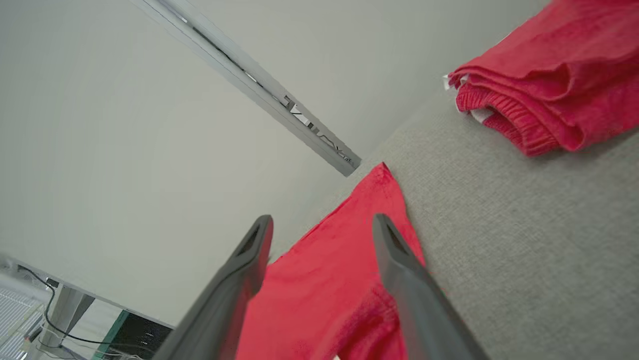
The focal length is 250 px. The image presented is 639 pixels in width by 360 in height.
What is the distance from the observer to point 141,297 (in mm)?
918

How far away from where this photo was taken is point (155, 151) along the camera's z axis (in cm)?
64.7

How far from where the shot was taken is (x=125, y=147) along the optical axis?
635 millimetres

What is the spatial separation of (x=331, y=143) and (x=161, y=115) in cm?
43.2

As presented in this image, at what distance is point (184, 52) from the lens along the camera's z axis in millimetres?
538

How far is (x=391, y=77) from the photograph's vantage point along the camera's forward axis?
0.578 meters

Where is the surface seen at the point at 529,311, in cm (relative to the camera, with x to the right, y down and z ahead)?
(10.3, 5.5, 11.7)

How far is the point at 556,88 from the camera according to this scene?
130mm

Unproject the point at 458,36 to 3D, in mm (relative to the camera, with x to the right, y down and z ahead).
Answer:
(306, -362, 534)

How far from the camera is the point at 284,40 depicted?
539 mm

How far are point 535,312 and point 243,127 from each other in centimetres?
63.9

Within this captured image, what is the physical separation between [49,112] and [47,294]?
1021mm

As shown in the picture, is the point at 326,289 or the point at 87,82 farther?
the point at 87,82

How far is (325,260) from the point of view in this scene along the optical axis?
274mm

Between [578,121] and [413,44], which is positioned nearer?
[578,121]

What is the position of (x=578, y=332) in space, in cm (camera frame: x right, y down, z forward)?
(11.2, 5.7, 10.0)

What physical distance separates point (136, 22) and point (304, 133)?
16.82 inches

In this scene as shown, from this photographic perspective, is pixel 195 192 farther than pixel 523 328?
Yes

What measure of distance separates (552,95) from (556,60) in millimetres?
35

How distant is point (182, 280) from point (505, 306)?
99.1 centimetres

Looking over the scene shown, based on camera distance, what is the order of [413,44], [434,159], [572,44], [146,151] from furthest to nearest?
1. [146,151]
2. [413,44]
3. [434,159]
4. [572,44]

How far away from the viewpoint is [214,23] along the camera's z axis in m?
0.518

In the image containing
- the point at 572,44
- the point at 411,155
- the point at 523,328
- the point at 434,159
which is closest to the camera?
the point at 523,328
